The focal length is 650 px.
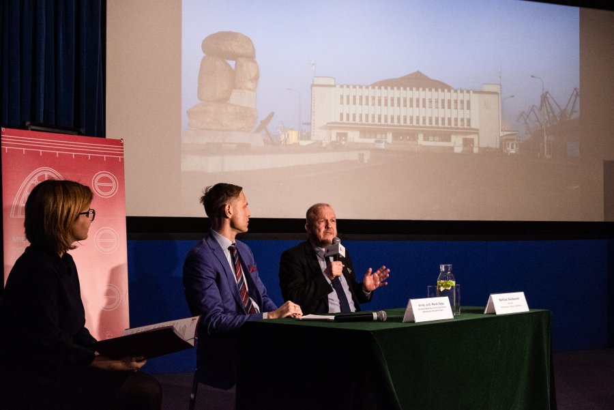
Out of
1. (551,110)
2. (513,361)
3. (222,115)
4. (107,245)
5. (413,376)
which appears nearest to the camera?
(413,376)

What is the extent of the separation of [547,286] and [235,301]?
3.60m

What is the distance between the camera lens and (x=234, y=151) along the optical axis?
4676mm

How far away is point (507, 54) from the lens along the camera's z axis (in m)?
5.44

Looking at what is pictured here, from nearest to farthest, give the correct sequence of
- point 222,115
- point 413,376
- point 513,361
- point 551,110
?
point 413,376 < point 513,361 < point 222,115 < point 551,110

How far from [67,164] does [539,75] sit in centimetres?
393

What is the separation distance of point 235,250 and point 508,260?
3175 millimetres

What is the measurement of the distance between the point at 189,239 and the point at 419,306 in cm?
248

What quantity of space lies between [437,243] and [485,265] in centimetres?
49

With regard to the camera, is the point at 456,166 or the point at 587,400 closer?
the point at 587,400

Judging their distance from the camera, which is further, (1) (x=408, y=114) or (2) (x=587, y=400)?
(1) (x=408, y=114)

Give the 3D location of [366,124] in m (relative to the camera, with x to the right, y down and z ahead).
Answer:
(0.46, -0.63, 5.05)

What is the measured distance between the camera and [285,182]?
482 cm

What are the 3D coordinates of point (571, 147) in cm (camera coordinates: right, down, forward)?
(229, -50, 560)

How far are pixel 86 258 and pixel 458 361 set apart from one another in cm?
232

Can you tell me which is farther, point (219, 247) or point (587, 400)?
point (587, 400)

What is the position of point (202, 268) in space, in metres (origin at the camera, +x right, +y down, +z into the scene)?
(-0.45, 0.27, 2.76)

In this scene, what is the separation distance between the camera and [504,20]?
543 cm

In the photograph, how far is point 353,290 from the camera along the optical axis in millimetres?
3428

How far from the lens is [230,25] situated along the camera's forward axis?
466 centimetres

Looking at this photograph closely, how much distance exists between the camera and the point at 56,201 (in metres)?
2.05

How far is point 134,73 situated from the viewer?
4.45 m

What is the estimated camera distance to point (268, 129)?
477 cm
